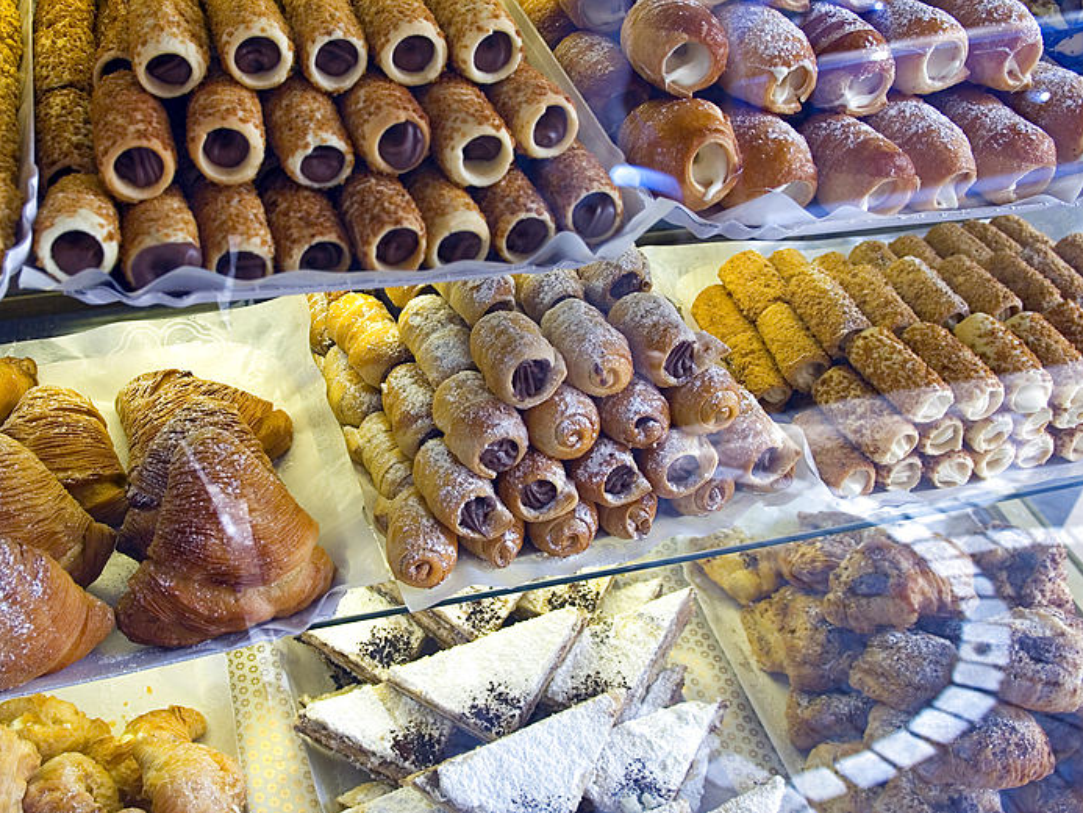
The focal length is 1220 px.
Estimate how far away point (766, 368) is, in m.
0.738
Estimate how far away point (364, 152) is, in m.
0.539
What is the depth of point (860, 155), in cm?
59.5
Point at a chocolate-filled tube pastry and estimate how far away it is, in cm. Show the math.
Location: (132, 139)
Endpoints: (116, 72), (146, 197)
Apparent span = √((146 − 116)² + (197 − 72)²) = 129 px
True span ≈ 5.4 cm
Distance from the camera = focal length × true span ÷ apparent span = 1220 × 5.4 ÷ 129 = 51.1 cm
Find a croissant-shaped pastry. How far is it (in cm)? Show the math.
Location: (222, 547)
Endpoints: (171, 646), (266, 465)
Apparent span = √((266 − 171)² + (646 − 465)²) = 204 px
True span ≈ 9.7 cm
Distance from the camera = focal length × true span ÷ apparent span = 1220 × 9.7 ÷ 204 = 58.0 cm
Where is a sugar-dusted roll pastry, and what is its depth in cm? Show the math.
Location: (685, 147)
Endpoints: (632, 111), (736, 182)
Apparent span = √((736 − 632)² + (182 − 111)²) = 126 px
True span ≈ 6.0 cm
Distance from the camera = focal length × true span ÷ apparent span = 1220 × 6.0 ÷ 126 = 58.1 cm
